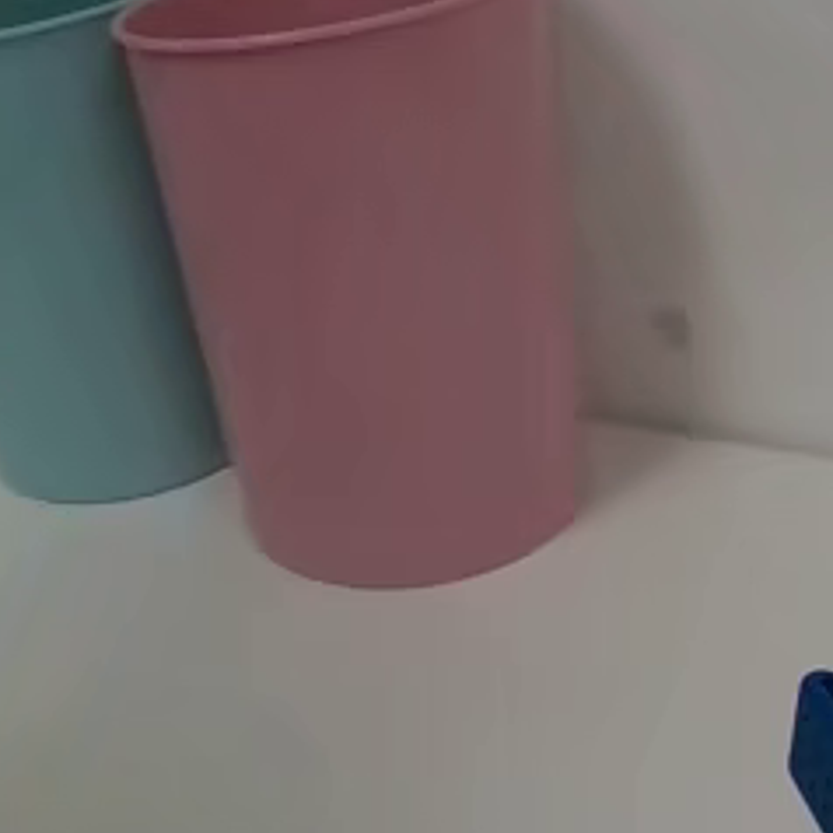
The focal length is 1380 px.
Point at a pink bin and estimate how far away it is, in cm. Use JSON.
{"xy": [365, 208], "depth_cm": 46.2}
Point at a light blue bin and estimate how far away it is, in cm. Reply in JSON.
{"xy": [15, 138], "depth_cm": 55.4}
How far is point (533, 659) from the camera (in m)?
0.489
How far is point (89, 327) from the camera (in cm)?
59.9
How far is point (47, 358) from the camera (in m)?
0.609
